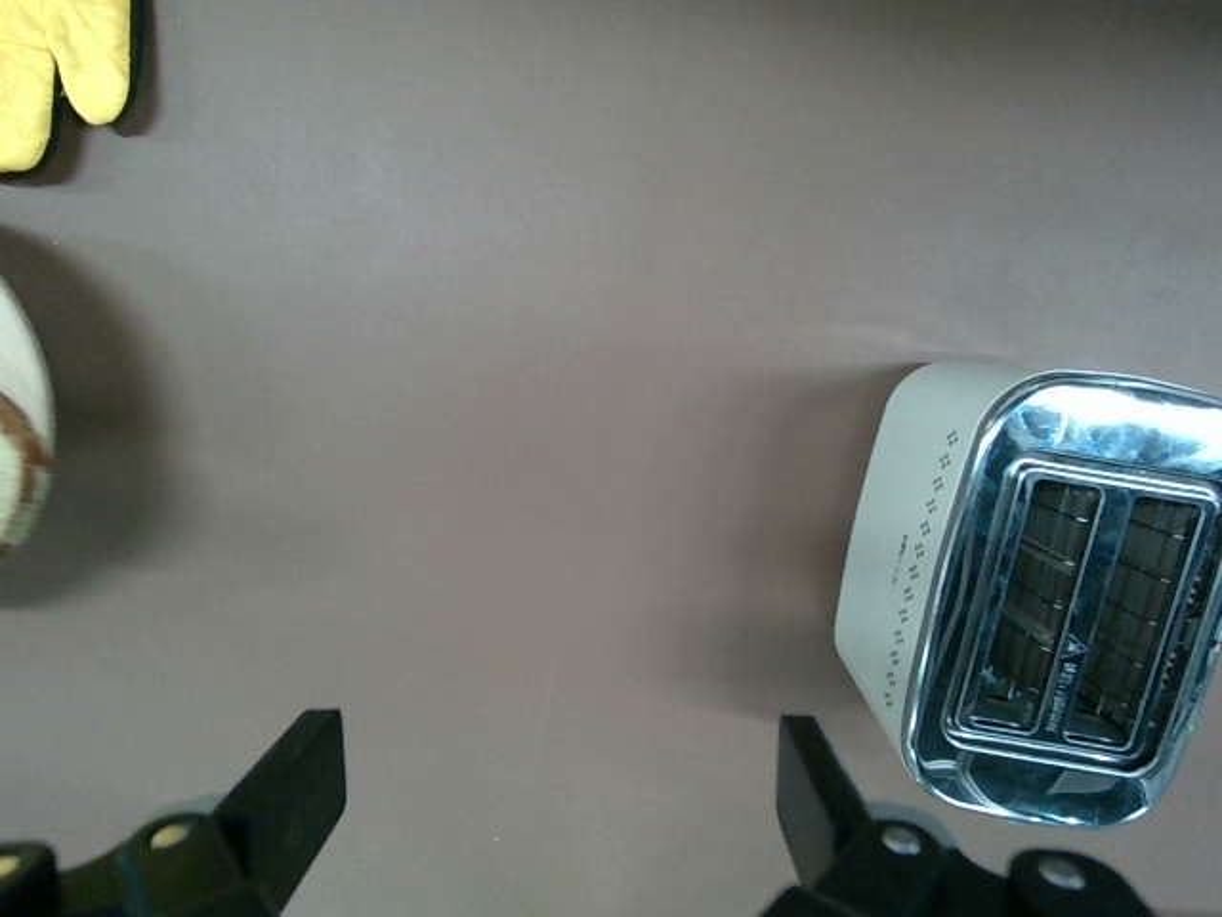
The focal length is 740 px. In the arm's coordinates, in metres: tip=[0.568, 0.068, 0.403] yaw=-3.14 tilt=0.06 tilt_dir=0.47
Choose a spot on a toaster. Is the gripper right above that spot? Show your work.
Toaster: pixel (917, 554)
Where the gripper would land: (623, 465)
Offset right in the image ≈ 0.174 m
Offset up in the image ≈ -0.033 m
Image right, in the arm's axes = (cos(yaw), sin(yaw)) = (cos(-3.14), sin(-3.14)) = (-1.000, -0.002)
Image up, in the arm's axes = (-sin(yaw), cos(yaw)) = (0.002, -1.000)
Move = offset right · image right + offset up · image up = 0.174 · (-1.000, -0.002) + (-0.033) · (0.002, -1.000) = (-0.174, 0.033) m
New position = tip + move = (0.568, 0.068) + (-0.174, 0.033) = (0.394, 0.101) m
Length of the move = √((-0.174)² + 0.033²) = 0.177 m
Lined up (within 0.02 m)? 0.177 ≥ 0.02, so no
